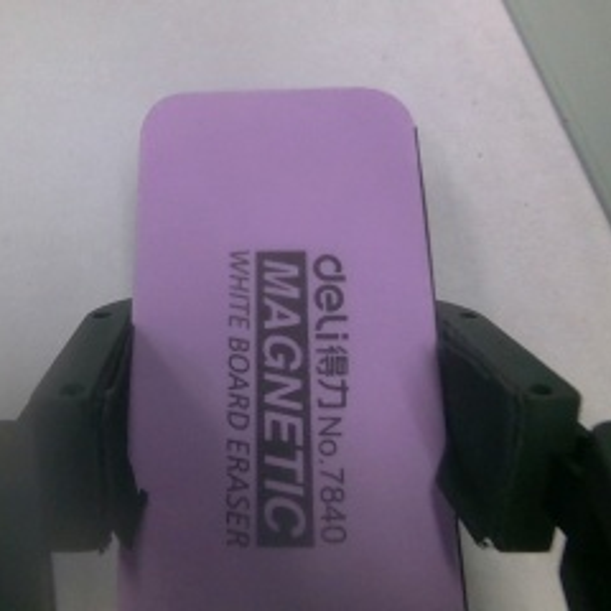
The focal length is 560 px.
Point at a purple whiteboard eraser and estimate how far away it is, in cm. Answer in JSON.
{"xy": [286, 426], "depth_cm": 7.6}
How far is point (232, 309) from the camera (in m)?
0.080
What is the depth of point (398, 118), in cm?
8.7
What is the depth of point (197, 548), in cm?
7.3
